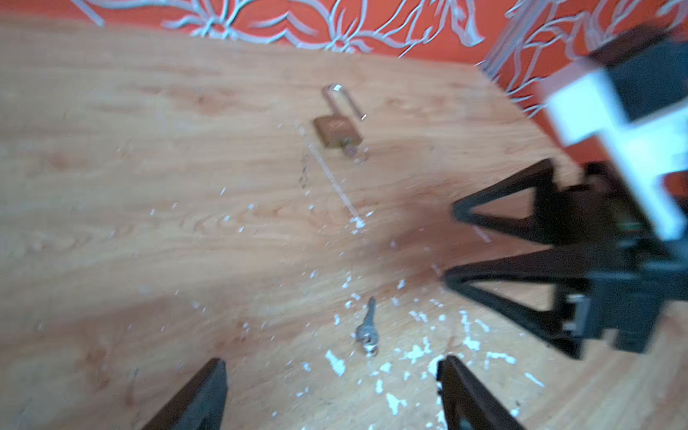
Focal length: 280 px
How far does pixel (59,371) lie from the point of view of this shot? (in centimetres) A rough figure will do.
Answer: 17
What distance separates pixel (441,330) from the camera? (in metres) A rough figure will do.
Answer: 0.28
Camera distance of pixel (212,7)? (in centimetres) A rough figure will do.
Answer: 43
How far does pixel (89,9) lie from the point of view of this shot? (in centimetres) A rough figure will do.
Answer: 37
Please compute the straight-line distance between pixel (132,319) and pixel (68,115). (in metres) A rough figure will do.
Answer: 0.23
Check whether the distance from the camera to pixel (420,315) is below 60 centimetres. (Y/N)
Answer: Y.
